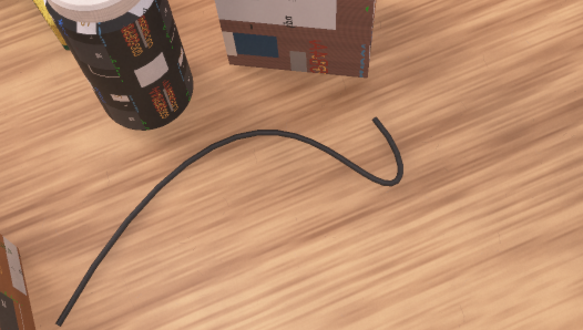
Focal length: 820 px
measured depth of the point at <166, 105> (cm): 50.2
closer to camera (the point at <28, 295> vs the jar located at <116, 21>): jar located at <116, 21>
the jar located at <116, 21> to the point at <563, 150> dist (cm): 28.4
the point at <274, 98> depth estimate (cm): 53.2
